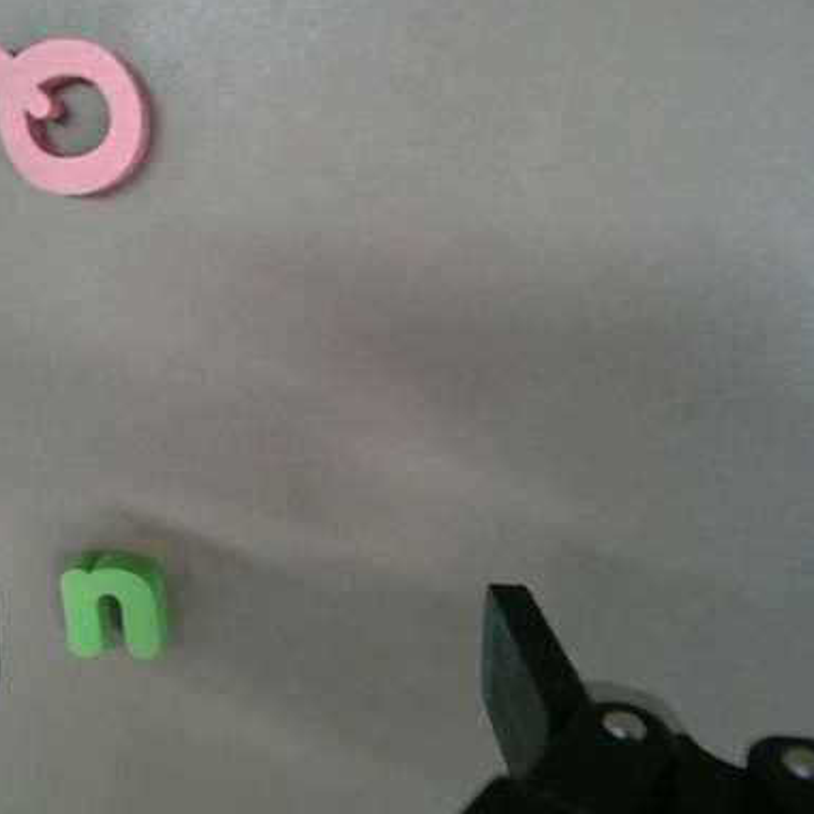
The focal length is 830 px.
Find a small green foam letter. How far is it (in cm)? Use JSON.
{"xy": [112, 590], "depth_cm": 19.8}
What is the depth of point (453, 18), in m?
0.17
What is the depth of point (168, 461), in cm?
19.9
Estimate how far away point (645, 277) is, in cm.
17.8
